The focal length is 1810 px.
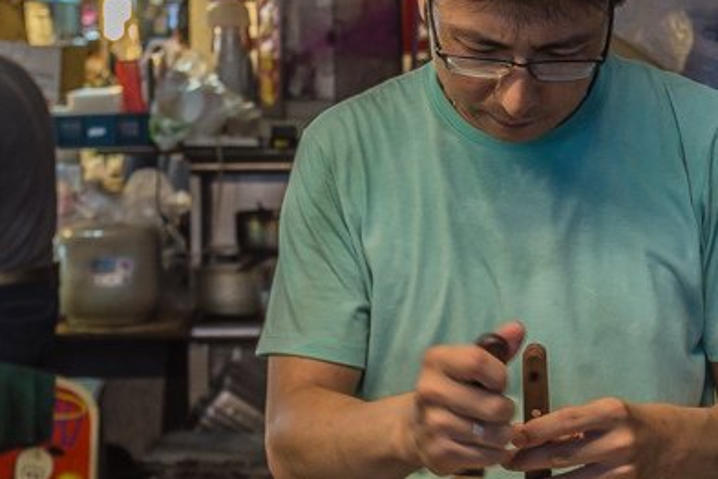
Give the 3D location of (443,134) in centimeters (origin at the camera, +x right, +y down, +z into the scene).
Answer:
(9, -12, 207)

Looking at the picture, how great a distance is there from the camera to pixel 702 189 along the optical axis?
2.08m

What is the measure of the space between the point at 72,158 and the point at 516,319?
6.49 metres

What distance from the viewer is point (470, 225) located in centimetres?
204

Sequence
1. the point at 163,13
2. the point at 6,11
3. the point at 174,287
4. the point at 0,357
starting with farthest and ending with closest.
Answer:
the point at 163,13
the point at 6,11
the point at 174,287
the point at 0,357

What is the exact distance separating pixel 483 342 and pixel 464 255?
1.58 feet

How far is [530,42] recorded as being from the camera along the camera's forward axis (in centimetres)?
189

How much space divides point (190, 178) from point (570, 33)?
4.33 m

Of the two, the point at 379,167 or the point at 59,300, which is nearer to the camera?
the point at 379,167

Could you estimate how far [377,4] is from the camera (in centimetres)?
646

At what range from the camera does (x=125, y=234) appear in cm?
620

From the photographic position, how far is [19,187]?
560cm

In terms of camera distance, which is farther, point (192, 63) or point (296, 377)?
point (192, 63)

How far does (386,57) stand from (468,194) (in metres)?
4.51

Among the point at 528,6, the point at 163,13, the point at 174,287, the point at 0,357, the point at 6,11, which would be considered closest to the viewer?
the point at 528,6

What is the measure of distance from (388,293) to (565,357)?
209 mm

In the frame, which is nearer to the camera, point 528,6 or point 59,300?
point 528,6

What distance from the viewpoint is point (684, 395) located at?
206 cm

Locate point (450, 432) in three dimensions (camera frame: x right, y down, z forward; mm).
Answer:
(79, 168, 1580)

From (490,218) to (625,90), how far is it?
8.6 inches

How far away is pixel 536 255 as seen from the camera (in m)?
2.04

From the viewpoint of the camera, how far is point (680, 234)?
206cm

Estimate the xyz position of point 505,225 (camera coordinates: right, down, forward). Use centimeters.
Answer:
(16, -2, 204)
